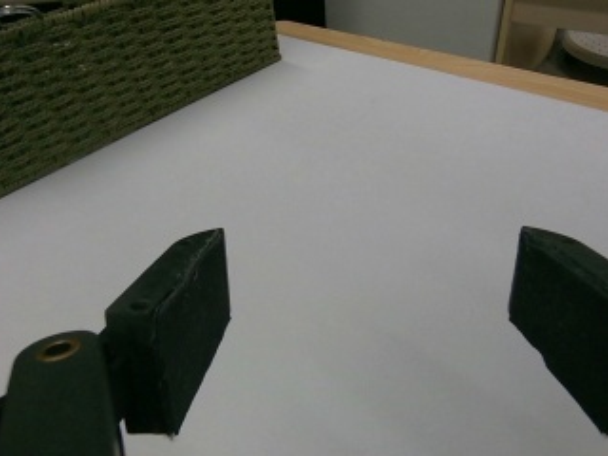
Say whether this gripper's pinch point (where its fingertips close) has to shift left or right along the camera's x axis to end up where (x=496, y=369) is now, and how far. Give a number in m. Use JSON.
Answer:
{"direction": "right", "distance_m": 0.081}

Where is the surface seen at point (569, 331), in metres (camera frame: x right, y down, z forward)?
(0.053, 0.021, 0.078)

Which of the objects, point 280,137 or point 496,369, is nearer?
point 496,369

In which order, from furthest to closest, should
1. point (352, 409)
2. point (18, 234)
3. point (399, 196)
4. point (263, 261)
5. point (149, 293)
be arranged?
point (18, 234)
point (399, 196)
point (263, 261)
point (352, 409)
point (149, 293)

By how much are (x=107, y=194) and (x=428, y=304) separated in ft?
0.935

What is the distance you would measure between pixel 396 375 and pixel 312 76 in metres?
0.381

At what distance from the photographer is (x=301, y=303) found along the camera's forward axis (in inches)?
9.99

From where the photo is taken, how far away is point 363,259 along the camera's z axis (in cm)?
27.2

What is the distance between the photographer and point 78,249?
322 millimetres

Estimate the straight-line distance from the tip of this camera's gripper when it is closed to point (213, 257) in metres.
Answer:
0.041

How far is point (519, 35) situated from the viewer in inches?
54.63

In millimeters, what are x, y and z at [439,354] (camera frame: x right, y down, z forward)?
(73, 68, 215)

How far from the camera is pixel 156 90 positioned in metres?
0.443

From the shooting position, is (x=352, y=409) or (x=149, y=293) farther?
(x=352, y=409)

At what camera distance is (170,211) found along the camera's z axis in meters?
0.339

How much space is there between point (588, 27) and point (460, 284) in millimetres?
1345

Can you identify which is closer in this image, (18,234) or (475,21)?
(18,234)

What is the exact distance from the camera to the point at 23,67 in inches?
14.15

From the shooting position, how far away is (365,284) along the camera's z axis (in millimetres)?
257

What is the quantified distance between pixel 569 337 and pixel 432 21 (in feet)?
5.345

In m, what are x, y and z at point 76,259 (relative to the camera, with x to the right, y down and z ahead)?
(-0.165, 0.023, 0.314)

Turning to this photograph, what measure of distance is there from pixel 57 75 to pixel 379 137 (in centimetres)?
28.9

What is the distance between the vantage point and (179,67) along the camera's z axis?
0.449 meters

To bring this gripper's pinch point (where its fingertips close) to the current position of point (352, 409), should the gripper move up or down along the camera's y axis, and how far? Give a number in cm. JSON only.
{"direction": "down", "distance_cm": 8.3}

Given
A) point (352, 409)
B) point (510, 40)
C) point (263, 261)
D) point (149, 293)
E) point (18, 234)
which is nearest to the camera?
point (149, 293)

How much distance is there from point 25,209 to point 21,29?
0.147 metres

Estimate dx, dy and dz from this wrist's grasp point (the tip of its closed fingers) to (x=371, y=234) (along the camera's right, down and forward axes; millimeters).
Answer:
(30, -2, 176)
